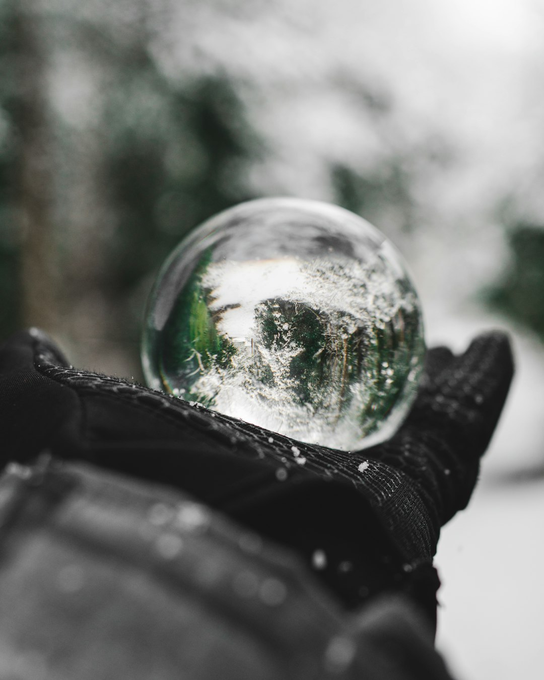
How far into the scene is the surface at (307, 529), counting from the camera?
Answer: The distance from the camera to the surface at (307, 529) is 18.2 cm.
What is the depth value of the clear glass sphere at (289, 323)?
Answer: The clear glass sphere at (289, 323) is at a depth of 24.4 cm.
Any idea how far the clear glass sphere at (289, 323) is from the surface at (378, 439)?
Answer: The segment joining the clear glass sphere at (289, 323) and the surface at (378, 439) has a length of 5.2 cm.
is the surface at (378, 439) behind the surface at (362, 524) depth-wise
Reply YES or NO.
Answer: YES.
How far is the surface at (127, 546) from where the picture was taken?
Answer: Seen from the camera, the surface at (127, 546) lies at a depth of 16.8 cm.
